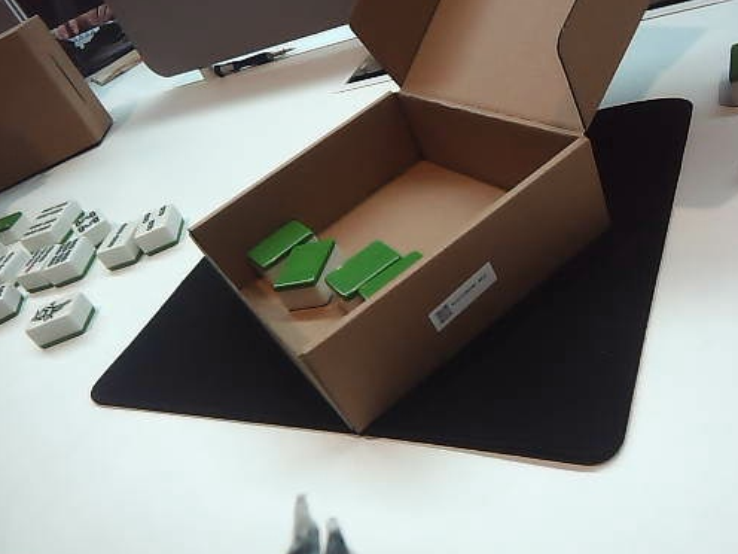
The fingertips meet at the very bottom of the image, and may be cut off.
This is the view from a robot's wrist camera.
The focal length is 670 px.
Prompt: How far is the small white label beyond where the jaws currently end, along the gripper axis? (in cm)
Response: About 22.4 centimeters.

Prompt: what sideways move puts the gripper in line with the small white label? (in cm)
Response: About 4.5 centimeters right, I think.

